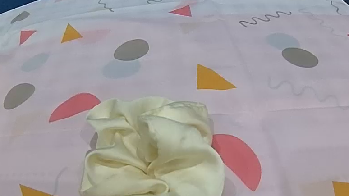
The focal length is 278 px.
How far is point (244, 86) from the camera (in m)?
0.185
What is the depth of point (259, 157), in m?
0.146
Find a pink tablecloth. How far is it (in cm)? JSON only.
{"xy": [309, 98], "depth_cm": 17.3}
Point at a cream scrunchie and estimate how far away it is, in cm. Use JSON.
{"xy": [152, 151], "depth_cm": 12.1}
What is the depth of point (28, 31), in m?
0.296
